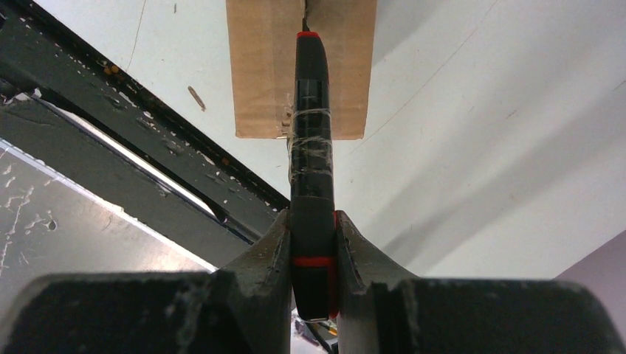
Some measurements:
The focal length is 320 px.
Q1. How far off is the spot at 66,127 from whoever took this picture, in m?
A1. 0.324 meters, roughly.

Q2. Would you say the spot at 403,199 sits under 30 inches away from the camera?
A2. yep

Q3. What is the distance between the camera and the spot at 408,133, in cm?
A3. 38.2 centimeters, roughly.

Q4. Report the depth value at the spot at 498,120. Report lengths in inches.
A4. Close to 15.4 inches.

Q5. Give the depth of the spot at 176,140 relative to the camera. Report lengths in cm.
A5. I'd estimate 34.9 centimeters.

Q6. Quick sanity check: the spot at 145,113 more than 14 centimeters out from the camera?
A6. yep

